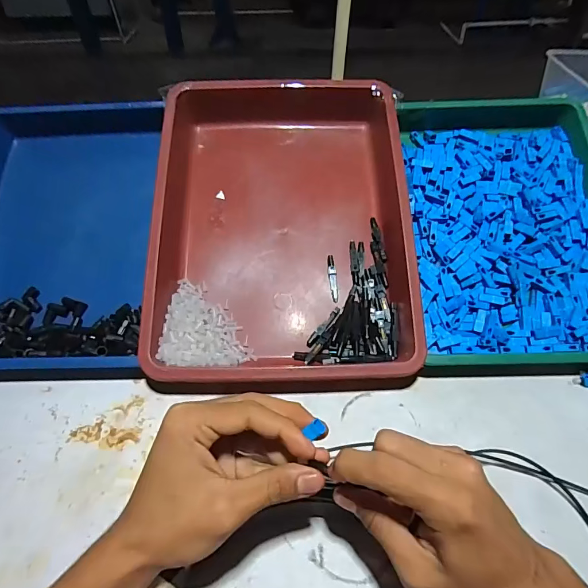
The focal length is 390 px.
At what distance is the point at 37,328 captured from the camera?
1.333ft

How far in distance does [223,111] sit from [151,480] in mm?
438

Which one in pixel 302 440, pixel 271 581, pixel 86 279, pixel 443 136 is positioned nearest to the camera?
pixel 302 440

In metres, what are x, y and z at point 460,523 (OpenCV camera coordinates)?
(0.085, 0.117, 0.198)

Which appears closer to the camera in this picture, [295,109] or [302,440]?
[302,440]

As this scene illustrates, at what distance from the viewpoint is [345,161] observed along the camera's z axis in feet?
1.583

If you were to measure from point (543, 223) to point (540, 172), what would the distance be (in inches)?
2.59

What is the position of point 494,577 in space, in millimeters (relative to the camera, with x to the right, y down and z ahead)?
(105, 149, 203)

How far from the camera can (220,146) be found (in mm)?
489

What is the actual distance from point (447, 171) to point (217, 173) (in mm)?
277

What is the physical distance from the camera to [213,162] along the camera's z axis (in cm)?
48.0

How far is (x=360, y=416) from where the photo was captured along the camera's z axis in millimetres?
362

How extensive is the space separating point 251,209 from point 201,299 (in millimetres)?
126

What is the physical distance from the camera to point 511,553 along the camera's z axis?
210mm

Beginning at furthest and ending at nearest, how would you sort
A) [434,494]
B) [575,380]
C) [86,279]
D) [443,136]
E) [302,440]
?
1. [443,136]
2. [86,279]
3. [575,380]
4. [302,440]
5. [434,494]

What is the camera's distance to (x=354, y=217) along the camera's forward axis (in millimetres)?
457

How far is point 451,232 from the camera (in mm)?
433

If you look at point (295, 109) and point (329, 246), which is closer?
point (329, 246)

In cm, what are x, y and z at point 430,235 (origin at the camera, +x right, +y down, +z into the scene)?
(14.9, -6.5, 42.5)

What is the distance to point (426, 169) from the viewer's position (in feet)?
1.481

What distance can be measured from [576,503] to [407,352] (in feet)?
0.564

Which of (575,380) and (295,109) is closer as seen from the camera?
(575,380)

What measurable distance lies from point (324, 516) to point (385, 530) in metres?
0.089
